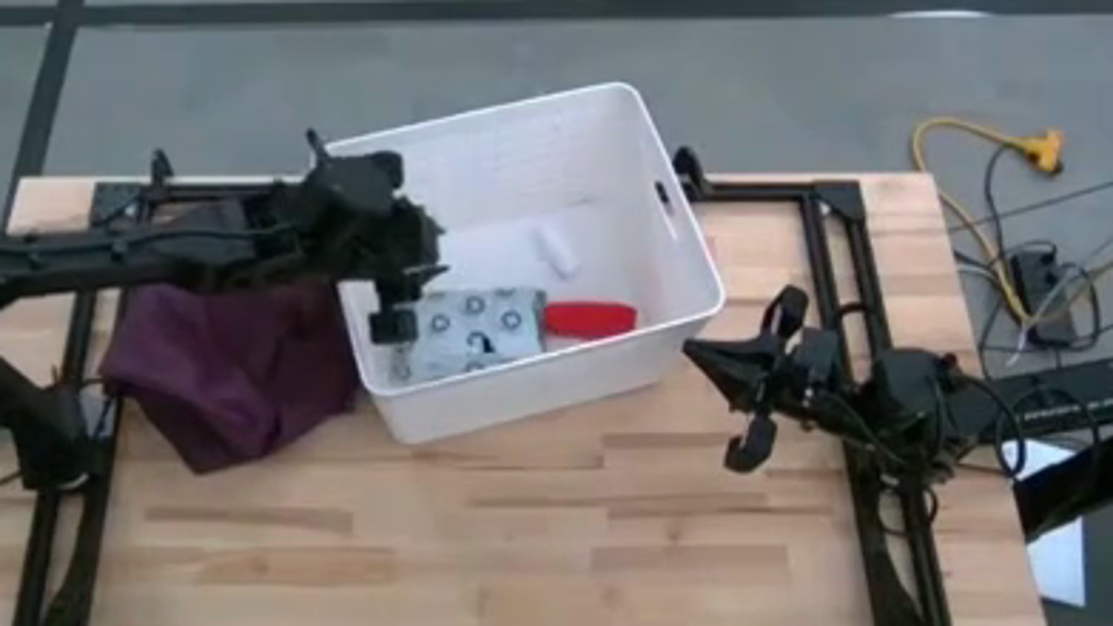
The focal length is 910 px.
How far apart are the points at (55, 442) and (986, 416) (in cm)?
88.9
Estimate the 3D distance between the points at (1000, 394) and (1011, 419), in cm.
2.6
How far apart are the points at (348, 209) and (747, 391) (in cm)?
40.4
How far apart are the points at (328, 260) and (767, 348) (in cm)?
42.0
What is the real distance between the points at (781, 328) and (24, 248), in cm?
68.3
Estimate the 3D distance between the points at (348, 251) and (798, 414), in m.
0.446
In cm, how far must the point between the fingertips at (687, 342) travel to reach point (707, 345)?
1.9
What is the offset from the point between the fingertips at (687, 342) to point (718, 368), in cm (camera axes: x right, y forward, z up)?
2.6, -1.4, -2.4
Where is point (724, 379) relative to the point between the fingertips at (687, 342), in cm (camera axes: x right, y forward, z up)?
3.5, -0.2, -3.6
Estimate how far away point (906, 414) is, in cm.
78.0
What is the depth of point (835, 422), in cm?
84.4
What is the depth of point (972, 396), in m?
0.843
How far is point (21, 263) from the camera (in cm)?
68.4
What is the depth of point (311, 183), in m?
0.724
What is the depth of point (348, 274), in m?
0.823
